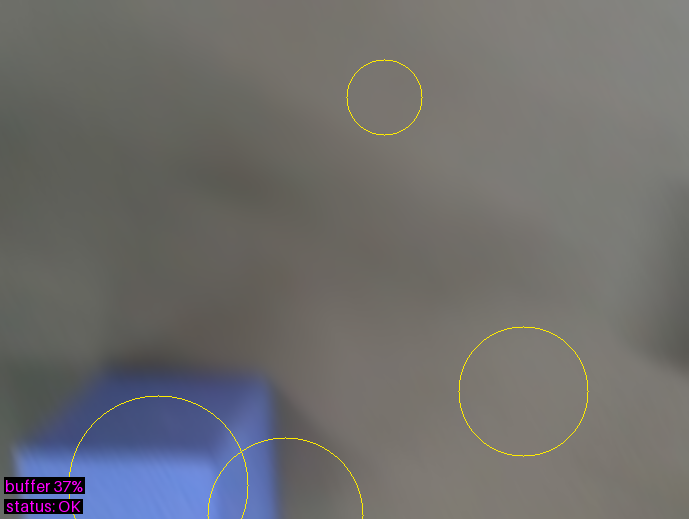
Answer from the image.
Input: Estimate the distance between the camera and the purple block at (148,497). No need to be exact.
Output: 306 millimeters.
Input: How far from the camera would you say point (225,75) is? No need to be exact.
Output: 325 millimeters.
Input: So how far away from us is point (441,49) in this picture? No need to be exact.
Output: 310 millimeters.
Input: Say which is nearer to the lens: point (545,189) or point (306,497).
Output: Point (545,189).
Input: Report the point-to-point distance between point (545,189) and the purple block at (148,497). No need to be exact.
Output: 155 millimeters.
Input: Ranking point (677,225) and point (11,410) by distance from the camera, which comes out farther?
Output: Point (11,410).
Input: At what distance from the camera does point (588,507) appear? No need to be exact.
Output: 347 millimeters.
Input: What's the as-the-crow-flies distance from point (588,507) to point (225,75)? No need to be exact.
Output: 195 millimeters.
